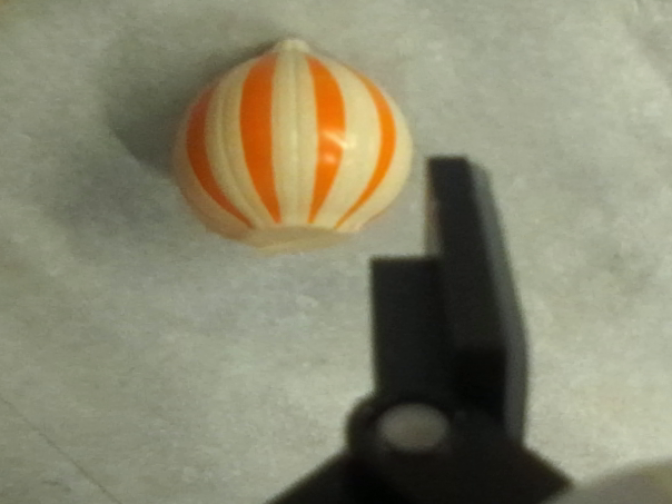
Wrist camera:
What's the straight distance from the striped orange-and-cream ball at pixel 290,155 over to the spot at 77,198?
9.1 centimetres
What's the straight distance from the spot at 525,149 over to the spot at 197,375?
12.5 centimetres
What's the straight distance from the spot at 260,292 over to the spot at 552,91?
10.3 centimetres
What's the straight distance from the spot at 478,314 over to the spot at 118,258?
23.4 centimetres
